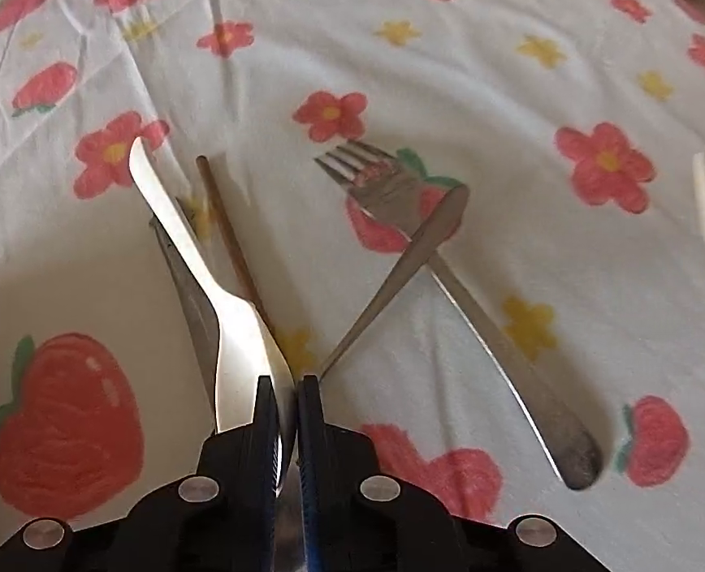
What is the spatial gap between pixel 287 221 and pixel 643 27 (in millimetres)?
284

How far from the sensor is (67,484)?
0.159 metres

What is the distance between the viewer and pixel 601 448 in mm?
163

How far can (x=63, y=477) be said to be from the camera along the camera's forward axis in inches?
6.31

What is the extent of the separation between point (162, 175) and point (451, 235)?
13.5 cm

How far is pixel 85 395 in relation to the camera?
0.175 m

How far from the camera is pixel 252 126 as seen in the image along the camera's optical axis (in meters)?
0.231

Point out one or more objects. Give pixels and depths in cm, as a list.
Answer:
- cream plastic spoon (200, 276): 18.8 cm
- brown chopstick (228, 235): 20.3 cm
- metal fork (460, 300): 18.9 cm

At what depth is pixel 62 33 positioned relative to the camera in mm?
284

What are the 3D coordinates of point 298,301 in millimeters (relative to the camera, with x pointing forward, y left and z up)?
(191, 21, -6)

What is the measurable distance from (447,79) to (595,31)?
0.124 meters

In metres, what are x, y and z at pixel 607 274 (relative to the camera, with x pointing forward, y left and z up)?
(0.193, -0.109, 0.004)

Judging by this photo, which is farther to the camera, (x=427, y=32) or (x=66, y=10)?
(x=66, y=10)

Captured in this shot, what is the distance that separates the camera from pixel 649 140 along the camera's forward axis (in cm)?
22.4

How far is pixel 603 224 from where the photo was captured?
0.664ft

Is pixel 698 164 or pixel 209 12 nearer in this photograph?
pixel 698 164

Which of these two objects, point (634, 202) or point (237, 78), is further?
point (237, 78)

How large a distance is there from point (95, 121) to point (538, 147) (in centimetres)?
23.3
